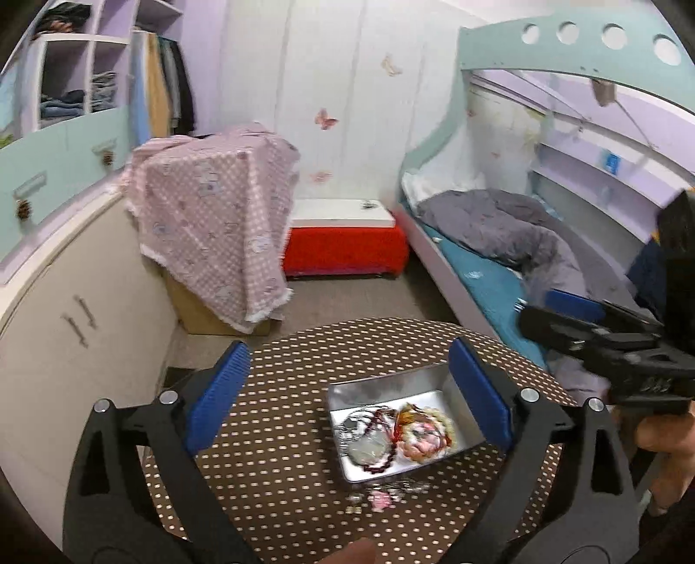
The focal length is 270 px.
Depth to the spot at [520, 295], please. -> 91.5 cm.
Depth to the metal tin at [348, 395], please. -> 23.1 cm.
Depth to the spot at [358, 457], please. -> 20.6 cm.
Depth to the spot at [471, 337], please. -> 35.5 cm.
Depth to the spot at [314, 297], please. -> 142.1 cm.
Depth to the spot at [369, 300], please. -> 144.6 cm.
